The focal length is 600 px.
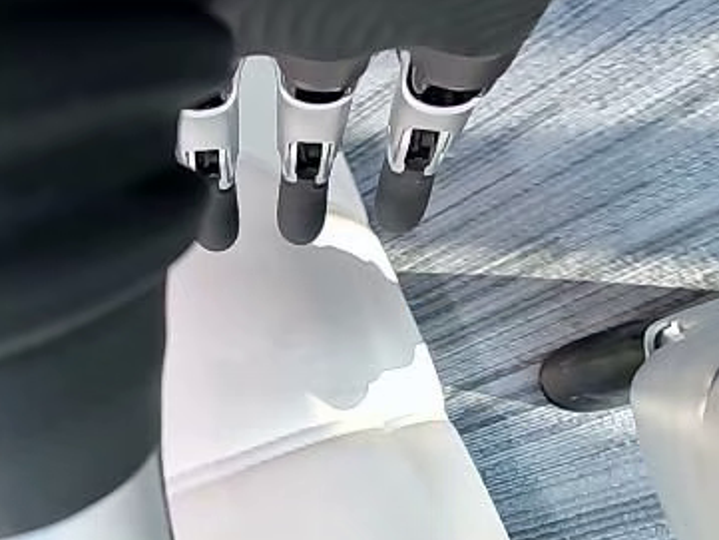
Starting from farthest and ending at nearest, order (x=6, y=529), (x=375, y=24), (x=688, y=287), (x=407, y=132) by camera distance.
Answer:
(x=688, y=287) → (x=407, y=132) → (x=375, y=24) → (x=6, y=529)

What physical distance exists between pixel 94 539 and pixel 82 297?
0.104ft

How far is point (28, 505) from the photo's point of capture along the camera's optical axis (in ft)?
0.20

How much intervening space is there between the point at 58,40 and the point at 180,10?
0.045 feet

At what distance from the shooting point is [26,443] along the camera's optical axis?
0.193 feet

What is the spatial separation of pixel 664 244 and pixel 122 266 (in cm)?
59.4

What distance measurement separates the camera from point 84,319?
0.192ft

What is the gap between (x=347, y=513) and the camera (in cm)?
31.5

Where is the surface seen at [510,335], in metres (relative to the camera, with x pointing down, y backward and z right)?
(0.065, -0.617, 0.145)

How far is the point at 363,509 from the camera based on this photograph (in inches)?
12.84

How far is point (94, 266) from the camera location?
0.187 feet

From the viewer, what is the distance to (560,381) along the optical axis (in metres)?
0.58

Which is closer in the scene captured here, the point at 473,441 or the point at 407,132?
the point at 407,132

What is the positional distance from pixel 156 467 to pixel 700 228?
0.59 metres

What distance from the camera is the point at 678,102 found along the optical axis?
22.97 inches

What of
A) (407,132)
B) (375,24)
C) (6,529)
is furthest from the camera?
(407,132)

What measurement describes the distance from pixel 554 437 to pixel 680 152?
276 mm

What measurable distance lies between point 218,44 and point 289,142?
0.10 m

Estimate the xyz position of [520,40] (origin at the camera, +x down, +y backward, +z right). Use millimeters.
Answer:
(-37, -106, 26)

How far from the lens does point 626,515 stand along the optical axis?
1.899 feet

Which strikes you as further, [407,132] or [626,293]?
[626,293]

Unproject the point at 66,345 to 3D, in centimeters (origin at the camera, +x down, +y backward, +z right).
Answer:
(0.8, -5.8, -3.0)

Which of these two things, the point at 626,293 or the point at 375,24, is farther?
the point at 626,293
